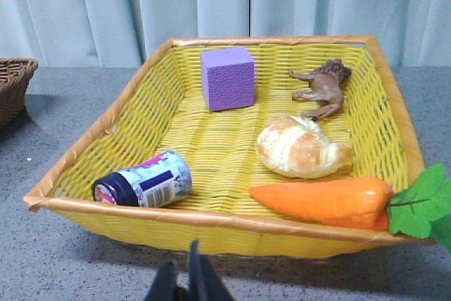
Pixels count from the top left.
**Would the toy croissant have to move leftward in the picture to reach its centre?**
yes

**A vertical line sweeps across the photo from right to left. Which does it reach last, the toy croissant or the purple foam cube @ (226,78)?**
the purple foam cube

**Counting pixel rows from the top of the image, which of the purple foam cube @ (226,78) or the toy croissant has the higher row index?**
the toy croissant

